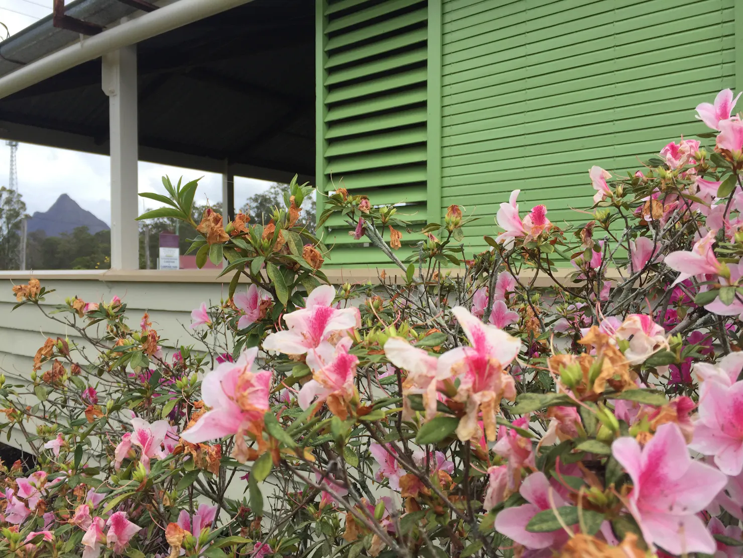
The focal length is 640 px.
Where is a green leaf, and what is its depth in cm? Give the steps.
Position in the image: (567, 519)
Edge pixels: (527, 524), (603, 518)
Span in pixels = √((603 − 527)² + (524 − 518)²) = 76 px
Real span ≈ 4.2 cm
Depth = focal length × real span / span in pixels = 640 × 4.2 / 76 = 35.4 cm
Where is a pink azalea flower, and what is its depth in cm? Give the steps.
Position in the image: (480, 371)
Edge pixels: (480, 320), (487, 437)
Span in pixels = √((487 − 480)² + (437 − 320)²) = 117 px
Real span ≈ 6.7 cm
Depth = focal length × real span / span in pixels = 640 × 6.7 / 117 = 36.6 cm
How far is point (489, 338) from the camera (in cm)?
37.4
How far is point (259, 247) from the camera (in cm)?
53.1
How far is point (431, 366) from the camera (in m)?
0.373
